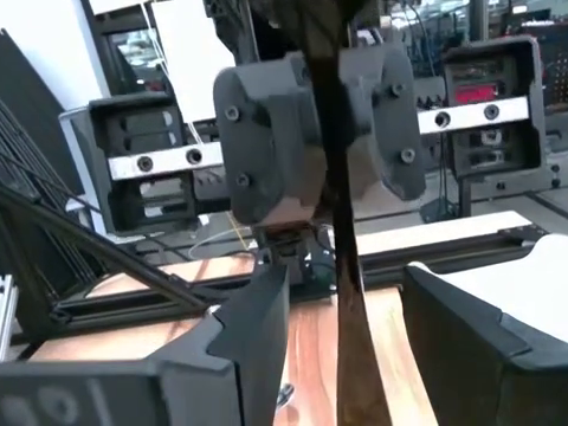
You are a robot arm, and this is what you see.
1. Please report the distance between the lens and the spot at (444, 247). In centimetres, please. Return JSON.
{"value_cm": 56.9}
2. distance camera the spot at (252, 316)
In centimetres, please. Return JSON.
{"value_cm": 7.4}
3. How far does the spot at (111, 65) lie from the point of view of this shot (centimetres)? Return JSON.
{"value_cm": 341.8}
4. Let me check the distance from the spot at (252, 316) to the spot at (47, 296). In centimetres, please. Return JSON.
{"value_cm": 59.8}
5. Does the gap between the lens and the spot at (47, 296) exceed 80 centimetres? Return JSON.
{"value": false}
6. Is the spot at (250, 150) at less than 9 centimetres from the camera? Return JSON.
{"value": false}
